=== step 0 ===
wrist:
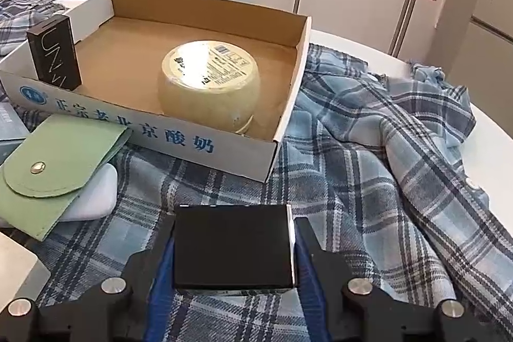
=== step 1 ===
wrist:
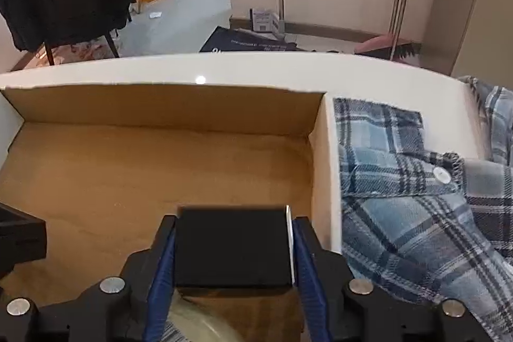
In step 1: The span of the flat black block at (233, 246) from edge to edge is 3.9 centimeters.
